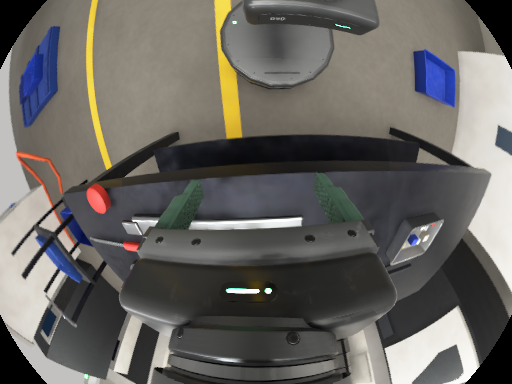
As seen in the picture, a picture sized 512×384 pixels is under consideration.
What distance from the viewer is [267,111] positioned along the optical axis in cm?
96.9

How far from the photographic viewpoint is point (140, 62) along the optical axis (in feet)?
2.455

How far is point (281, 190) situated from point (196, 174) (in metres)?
0.147

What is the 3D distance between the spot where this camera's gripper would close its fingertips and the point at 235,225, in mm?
153

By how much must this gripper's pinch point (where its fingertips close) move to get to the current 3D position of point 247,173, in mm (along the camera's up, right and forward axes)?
(22, -15, 104)

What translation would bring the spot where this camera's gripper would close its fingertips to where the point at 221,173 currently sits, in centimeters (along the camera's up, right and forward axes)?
(2.4, -5.8, 11.2)

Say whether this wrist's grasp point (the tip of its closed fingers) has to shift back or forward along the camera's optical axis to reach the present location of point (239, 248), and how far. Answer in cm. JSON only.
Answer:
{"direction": "back", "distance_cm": 9.6}

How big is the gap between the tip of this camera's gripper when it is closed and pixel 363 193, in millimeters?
225

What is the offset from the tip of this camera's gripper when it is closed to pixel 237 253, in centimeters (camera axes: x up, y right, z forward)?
(-3.1, -0.9, -9.8)

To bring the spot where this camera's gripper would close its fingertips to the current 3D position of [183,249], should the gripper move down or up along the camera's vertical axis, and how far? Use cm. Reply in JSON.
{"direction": "down", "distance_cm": 3.2}

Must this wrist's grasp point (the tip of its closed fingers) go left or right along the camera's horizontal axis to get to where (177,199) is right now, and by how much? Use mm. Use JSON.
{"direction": "left", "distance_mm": 66}

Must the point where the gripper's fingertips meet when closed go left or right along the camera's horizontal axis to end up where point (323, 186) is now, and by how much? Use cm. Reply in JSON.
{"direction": "right", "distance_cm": 5.4}

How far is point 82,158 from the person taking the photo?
43.05 inches

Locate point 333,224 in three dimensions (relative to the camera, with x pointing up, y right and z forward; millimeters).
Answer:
(-15, 37, 75)

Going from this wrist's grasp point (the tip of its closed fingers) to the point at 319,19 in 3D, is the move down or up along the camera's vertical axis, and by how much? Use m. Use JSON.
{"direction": "up", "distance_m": 0.305}

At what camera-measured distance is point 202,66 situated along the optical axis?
0.815 m

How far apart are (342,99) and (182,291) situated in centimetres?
121.0

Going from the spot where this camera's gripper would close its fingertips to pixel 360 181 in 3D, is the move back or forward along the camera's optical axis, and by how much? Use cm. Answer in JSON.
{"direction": "forward", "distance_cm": 9.7}

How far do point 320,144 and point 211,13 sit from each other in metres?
1.061

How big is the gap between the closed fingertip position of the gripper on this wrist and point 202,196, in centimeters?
5.6
